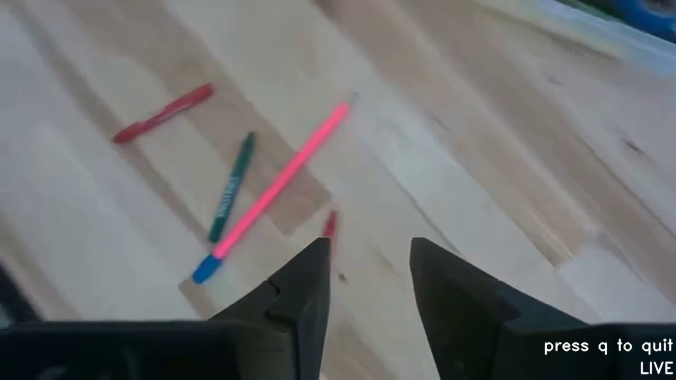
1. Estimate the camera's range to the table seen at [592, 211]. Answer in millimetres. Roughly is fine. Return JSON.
{"estimate_mm": 246}
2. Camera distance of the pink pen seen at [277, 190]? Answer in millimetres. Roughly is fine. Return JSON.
{"estimate_mm": 258}
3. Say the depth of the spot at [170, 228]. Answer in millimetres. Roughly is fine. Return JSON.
{"estimate_mm": 264}
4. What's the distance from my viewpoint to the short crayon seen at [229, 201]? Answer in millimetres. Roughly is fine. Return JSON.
{"estimate_mm": 258}
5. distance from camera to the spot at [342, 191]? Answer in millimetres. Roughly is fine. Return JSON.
{"estimate_mm": 258}
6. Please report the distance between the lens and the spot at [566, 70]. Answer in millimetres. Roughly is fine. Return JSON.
{"estimate_mm": 254}
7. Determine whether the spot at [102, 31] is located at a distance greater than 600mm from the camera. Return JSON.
{"estimate": false}
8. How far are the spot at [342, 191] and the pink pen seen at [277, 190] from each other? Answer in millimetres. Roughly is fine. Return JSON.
{"estimate_mm": 49}
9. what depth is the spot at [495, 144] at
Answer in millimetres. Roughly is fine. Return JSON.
{"estimate_mm": 254}
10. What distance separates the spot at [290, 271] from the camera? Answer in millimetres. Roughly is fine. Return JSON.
{"estimate_mm": 79}
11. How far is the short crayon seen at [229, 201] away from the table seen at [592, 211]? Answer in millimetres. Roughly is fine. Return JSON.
{"estimate_mm": 267}
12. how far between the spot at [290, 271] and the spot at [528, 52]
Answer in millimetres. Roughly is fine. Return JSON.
{"estimate_mm": 266}
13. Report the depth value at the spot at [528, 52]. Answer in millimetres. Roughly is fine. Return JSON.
{"estimate_mm": 256}
